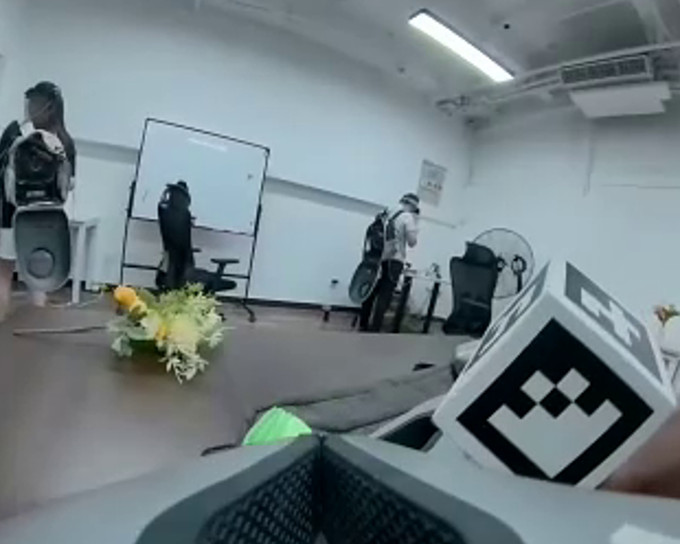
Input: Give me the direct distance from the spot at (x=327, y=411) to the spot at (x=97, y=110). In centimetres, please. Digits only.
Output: 350.7
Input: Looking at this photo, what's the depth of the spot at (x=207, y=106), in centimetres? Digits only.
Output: 293.3
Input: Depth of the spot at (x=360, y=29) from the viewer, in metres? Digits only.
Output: 3.083
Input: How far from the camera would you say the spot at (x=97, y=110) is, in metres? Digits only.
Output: 2.459
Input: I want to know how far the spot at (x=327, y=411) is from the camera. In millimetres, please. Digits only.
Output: 325
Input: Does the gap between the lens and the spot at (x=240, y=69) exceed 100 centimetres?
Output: Yes
